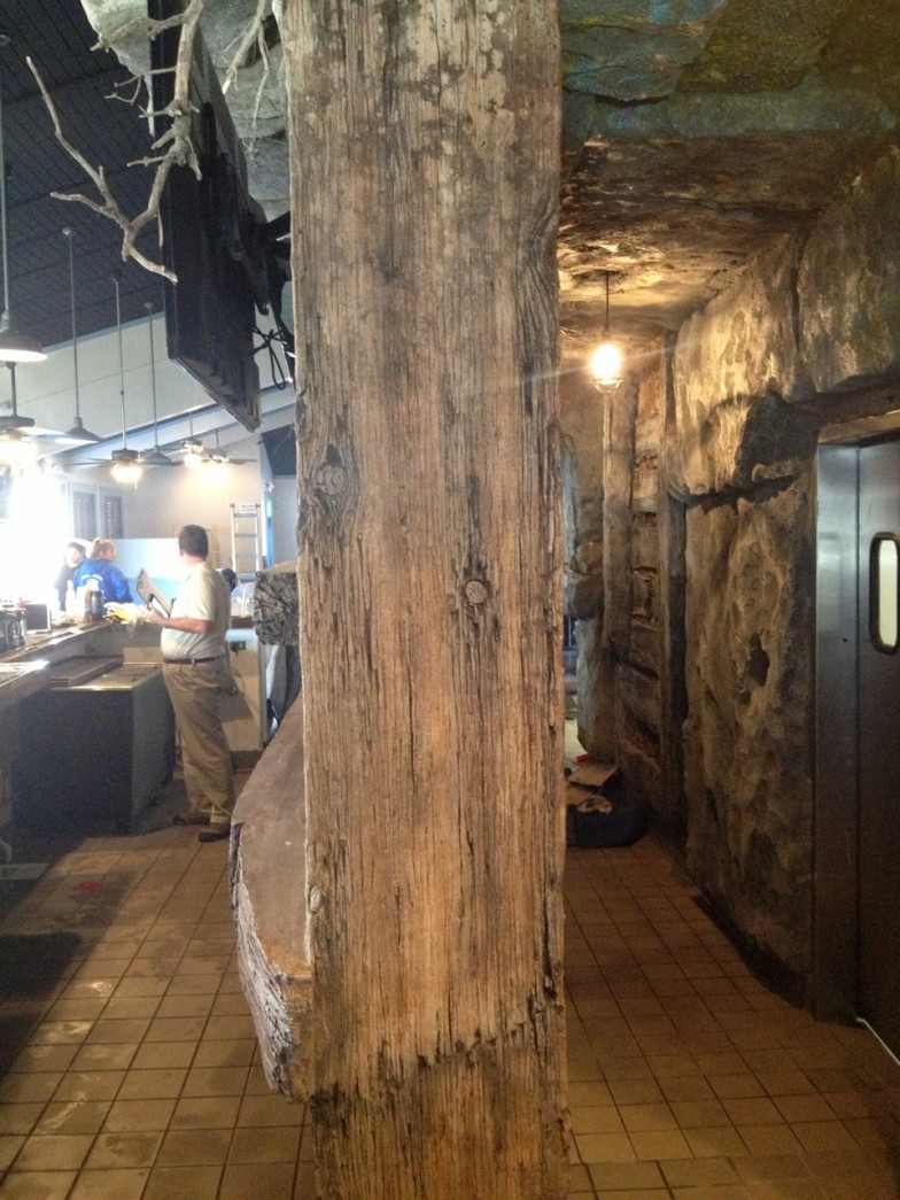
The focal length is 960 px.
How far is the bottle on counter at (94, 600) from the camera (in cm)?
780.9
